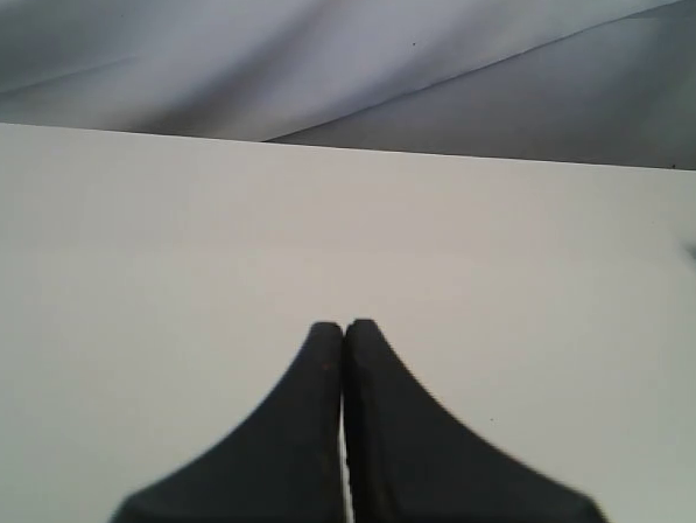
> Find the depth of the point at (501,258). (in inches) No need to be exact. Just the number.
20
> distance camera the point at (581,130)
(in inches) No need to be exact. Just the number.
39
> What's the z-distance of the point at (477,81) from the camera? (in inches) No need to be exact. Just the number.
37
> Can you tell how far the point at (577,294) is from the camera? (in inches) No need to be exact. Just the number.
19
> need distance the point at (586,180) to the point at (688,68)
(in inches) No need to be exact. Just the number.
17
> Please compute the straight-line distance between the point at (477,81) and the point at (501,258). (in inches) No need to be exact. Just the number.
20
